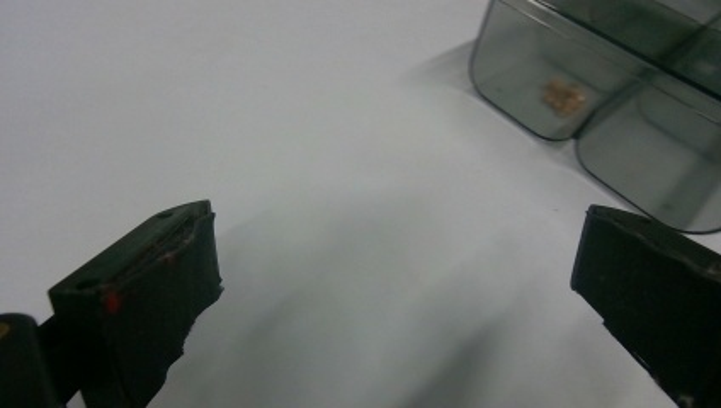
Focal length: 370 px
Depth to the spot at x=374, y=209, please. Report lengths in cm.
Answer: The depth is 13.9 centimetres.
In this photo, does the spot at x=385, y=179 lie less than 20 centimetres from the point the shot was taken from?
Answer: Yes
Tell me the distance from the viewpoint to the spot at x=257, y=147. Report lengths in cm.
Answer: Roughly 15.1 centimetres from the viewpoint.
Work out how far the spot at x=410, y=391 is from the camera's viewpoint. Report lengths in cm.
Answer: Maybe 10.4 centimetres.
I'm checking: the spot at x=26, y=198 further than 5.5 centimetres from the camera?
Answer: Yes
